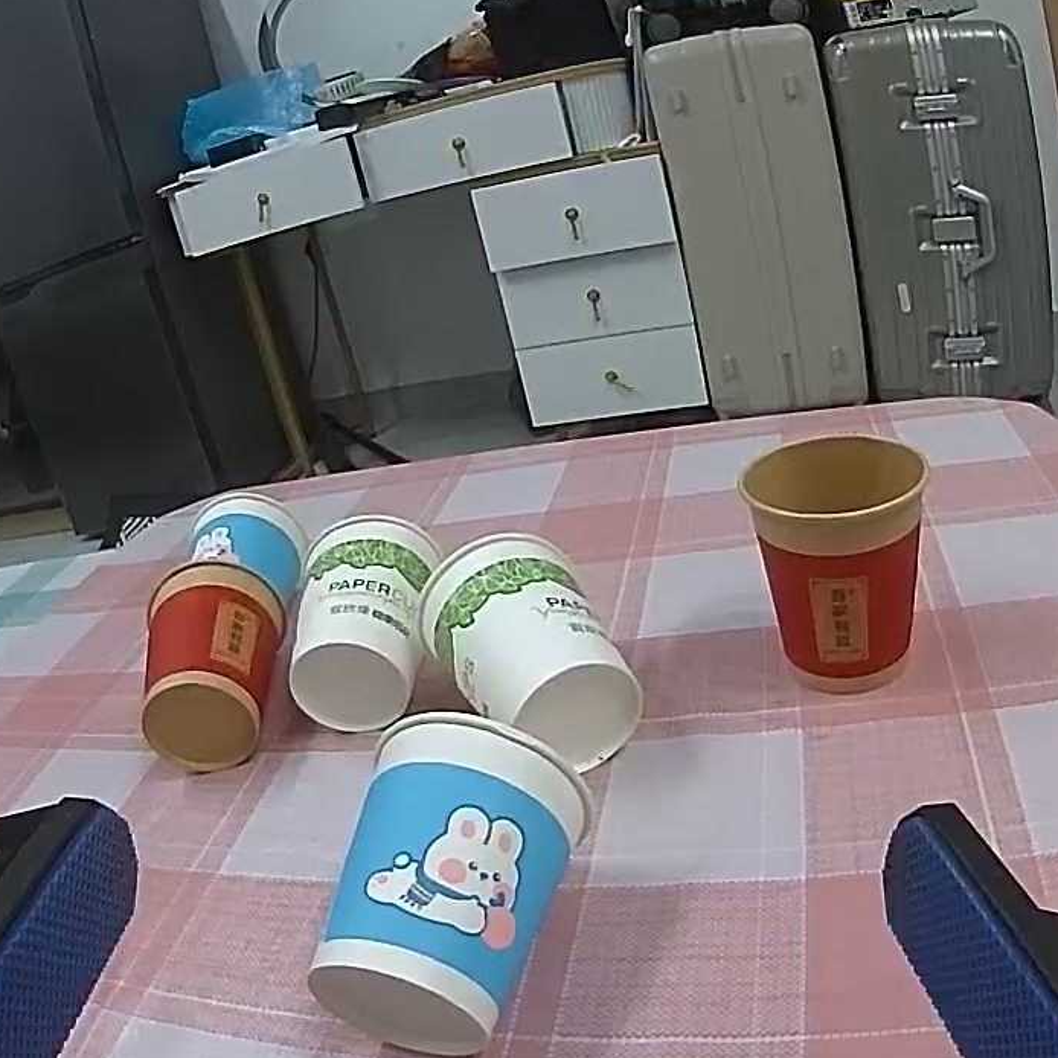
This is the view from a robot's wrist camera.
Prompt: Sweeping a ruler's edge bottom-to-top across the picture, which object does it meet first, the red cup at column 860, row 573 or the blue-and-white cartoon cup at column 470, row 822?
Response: the blue-and-white cartoon cup

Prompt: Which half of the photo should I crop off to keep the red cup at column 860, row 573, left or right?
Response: left

